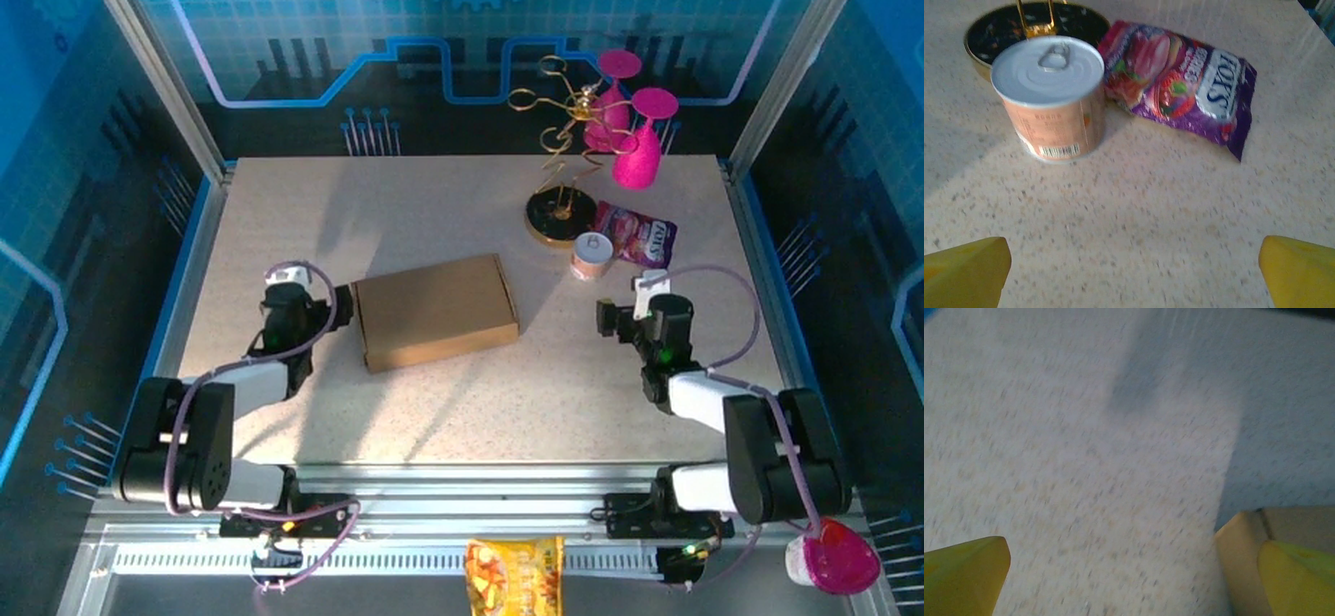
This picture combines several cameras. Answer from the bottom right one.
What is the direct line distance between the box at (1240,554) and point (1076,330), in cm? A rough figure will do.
About 29 cm.

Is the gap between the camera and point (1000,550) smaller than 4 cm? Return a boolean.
False

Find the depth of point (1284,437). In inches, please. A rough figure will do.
Estimated at 9 in.

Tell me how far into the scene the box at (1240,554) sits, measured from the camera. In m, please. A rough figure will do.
Its depth is about 0.14 m.

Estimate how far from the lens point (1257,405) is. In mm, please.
That's 258 mm.

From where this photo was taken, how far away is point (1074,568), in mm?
Point (1074,568) sits about 154 mm away.

